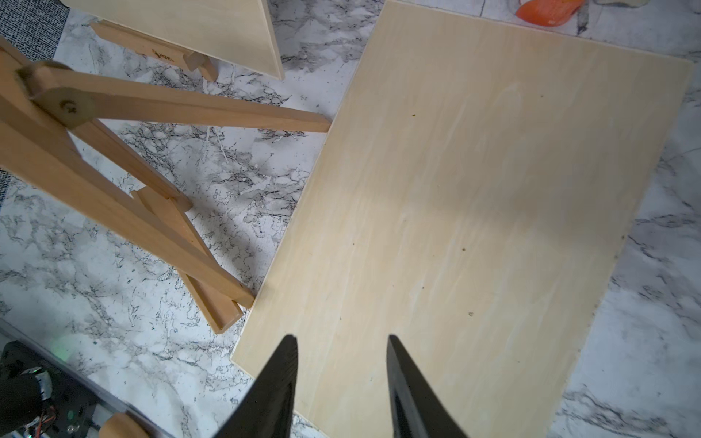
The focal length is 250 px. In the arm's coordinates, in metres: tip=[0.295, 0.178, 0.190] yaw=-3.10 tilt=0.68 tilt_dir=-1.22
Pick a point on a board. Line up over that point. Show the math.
Board: pixel (456, 231)
Spot straight below the gripper: (381, 293)
Gap right in the image: about 0.079 m
Gap up in the image: about 0.061 m
Image right, in the arm's axes = (cos(yaw), sin(yaw)) = (cos(-3.10), sin(-3.10)) = (-0.999, -0.042)
Image up, in the arm's axes = (-sin(yaw), cos(yaw)) = (0.042, -0.999)
Move = gap right * image right + gap up * image up = 0.079 * (-0.999, -0.042) + 0.061 * (0.042, -0.999) = (-0.076, -0.064) m
New position = tip + move = (0.295, 0.178) + (-0.076, -0.064) = (0.219, 0.114) m
Length of the move = sqrt((-0.076)^2 + (-0.064)^2) = 0.099 m
Already lined up (within 0.02 m)? 0.099 >= 0.02, so no
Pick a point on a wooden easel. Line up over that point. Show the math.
Wooden easel: pixel (52, 98)
Spot straight below the gripper: (381, 293)
Gap right in the image: about -0.149 m
Gap up in the image: about 0.108 m
Image right, in the arm's axes = (cos(yaw), sin(yaw)) = (cos(-3.10), sin(-3.10)) = (-0.999, -0.042)
Image up, in the arm's axes = (-sin(yaw), cos(yaw)) = (0.042, -0.999)
Move = gap right * image right + gap up * image up = -0.149 * (-0.999, -0.042) + 0.108 * (0.042, -0.999) = (0.153, -0.102) m
New position = tip + move = (0.295, 0.178) + (0.153, -0.102) = (0.448, 0.076) m
Length of the move = sqrt(0.153^2 + (-0.102)^2) = 0.184 m
Already lined up (within 0.02 m)? 0.184 >= 0.02, so no
